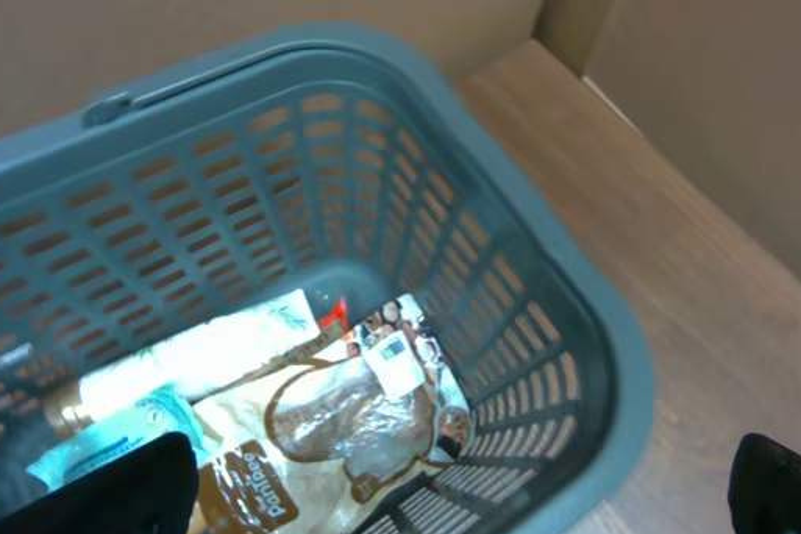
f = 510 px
**Question:** What's the forward offset of the brown pouch at x=344, y=425 from the fingertips along the tool axis, in cm? Number only.
**Answer:** 24.9

**Question:** How far ahead of the fingertips, along the approach axis, is the grey basket at x=580, y=313, in cm? Number only.
**Answer:** 14.4

**Question:** Exercise: find the lateral displacement from the fingertips to the brown pouch at x=344, y=425. [cm] Number only. Count right as positive.
**Answer:** -9.0

**Question:** Which way should the end effector shift to line up with the grey basket at x=580, y=313, left or right?
**Answer:** right

